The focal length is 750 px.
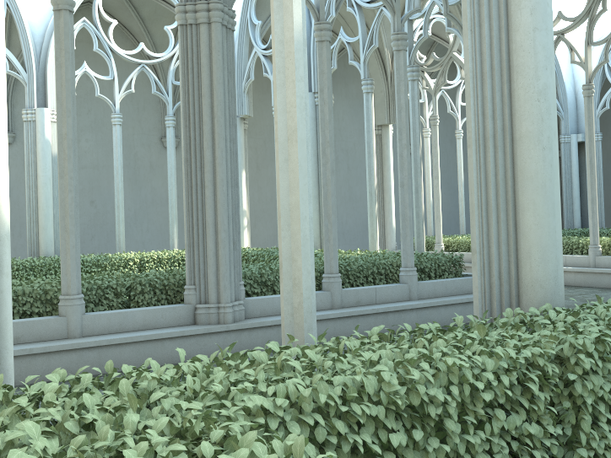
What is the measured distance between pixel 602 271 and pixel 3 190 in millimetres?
13362

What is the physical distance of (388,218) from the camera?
20590mm

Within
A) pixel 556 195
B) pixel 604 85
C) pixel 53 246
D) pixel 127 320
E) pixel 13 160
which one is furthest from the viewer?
pixel 604 85

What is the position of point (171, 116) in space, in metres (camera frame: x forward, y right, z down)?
(17.45, -3.13, -2.63)

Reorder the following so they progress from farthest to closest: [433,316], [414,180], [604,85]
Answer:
1. [604,85]
2. [414,180]
3. [433,316]

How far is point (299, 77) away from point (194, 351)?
4976 mm

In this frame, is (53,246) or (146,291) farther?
(53,246)

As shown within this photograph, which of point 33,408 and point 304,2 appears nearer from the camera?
point 33,408

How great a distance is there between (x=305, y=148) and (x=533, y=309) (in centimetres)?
162

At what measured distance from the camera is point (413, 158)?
12.6 metres

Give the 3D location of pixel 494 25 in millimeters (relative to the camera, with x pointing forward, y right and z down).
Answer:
(4687, 1191, -1284)

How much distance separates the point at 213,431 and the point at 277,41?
7.97ft

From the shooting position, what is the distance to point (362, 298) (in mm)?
9868

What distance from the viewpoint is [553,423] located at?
3.48 meters

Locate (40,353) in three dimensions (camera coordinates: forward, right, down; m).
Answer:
(7.41, -2.61, 1.23)

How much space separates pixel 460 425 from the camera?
3.10 meters

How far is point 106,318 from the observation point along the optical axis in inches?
318

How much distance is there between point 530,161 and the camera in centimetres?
462

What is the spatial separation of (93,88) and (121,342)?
14.5 metres

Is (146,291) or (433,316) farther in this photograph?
(433,316)

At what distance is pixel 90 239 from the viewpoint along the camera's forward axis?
20.7m

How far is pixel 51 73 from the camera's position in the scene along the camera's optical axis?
16.0 metres

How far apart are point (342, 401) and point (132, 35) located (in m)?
20.0
